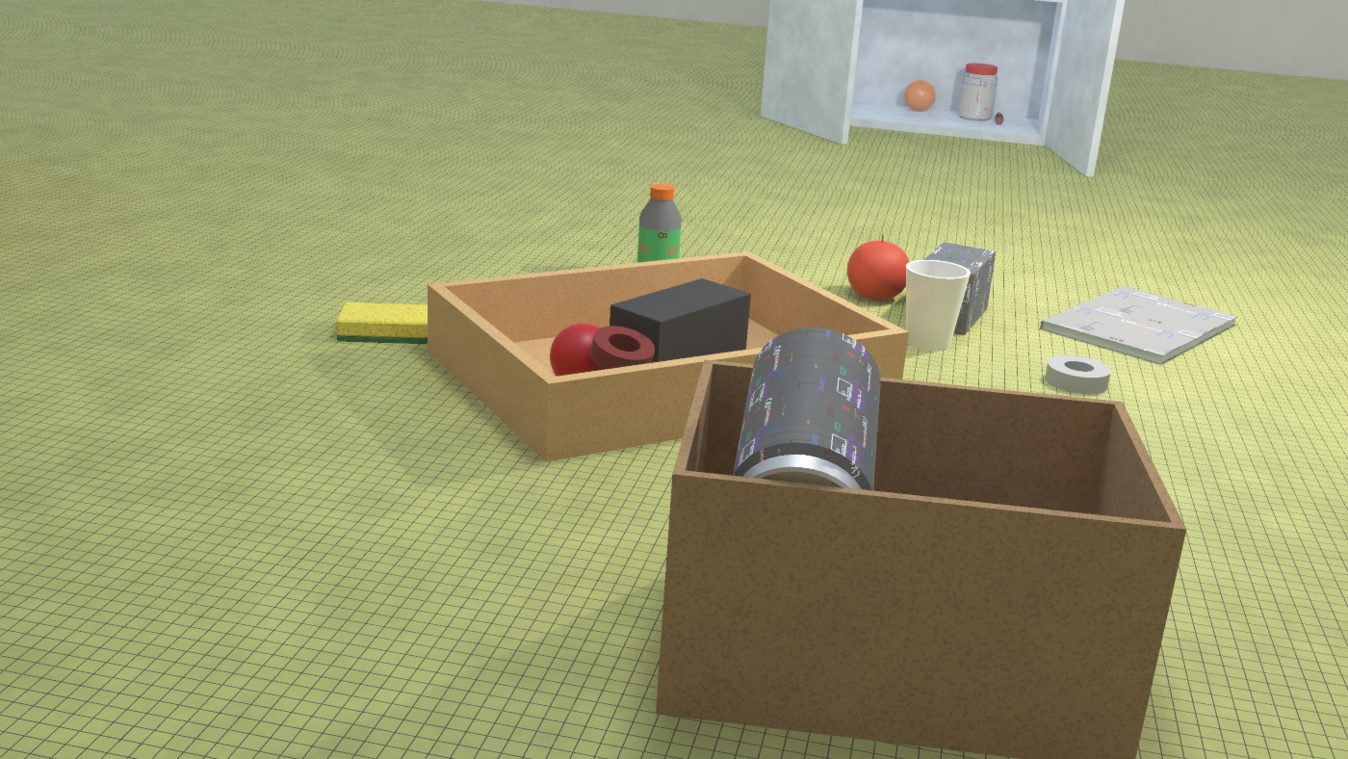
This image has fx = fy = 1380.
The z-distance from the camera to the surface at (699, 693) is 875 mm.
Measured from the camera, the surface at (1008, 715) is 854 mm away.
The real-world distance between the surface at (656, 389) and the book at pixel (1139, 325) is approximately 715 mm.
